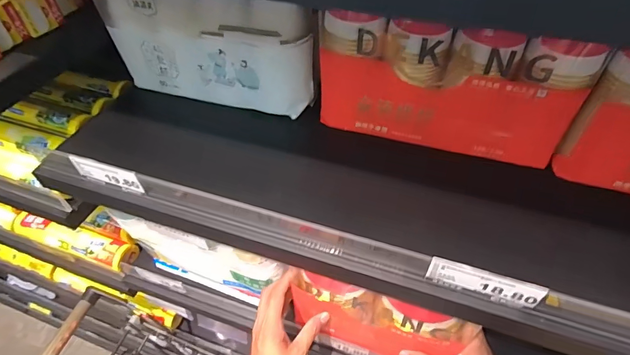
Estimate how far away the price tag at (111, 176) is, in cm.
43.2
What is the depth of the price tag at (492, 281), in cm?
32.9
